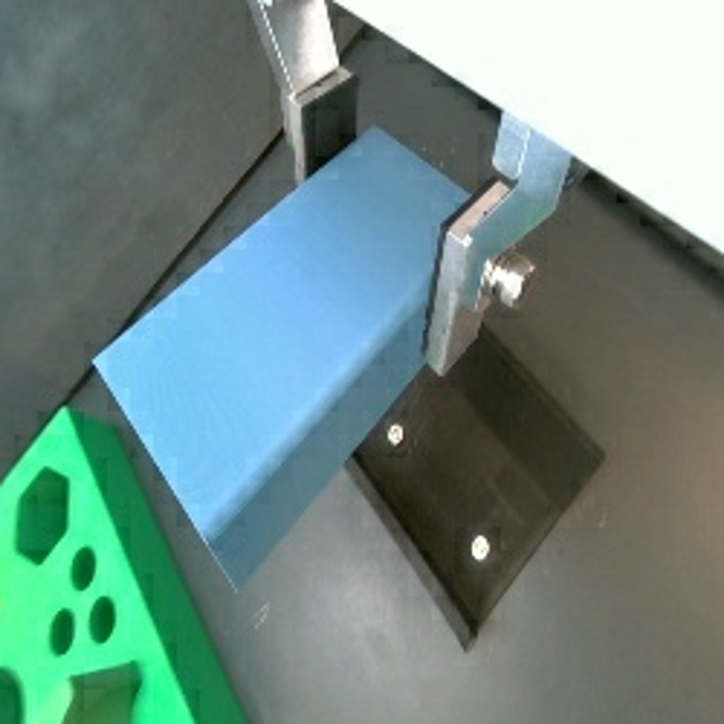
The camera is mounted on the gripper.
How far is the surface at (198, 302) from me, looking through this camera?
Answer:
~128 mm.
What's the camera depth reading for the surface at (41, 308)?
Answer:
~377 mm.
In this picture, how far from the camera is the surface at (389, 412)?
Answer:
~314 mm.
distance camera the surface at (589, 372)
Answer:
~293 mm.
Measure the straight-line distance from the surface at (41, 308) to the surface at (299, 395).
Answer:
~370 mm.
How much farther away does the surface at (56, 221) sit than the surface at (299, 395)?
Answer:
~253 mm.
the depth at the surface at (175, 24)?
Answer:
~361 mm.
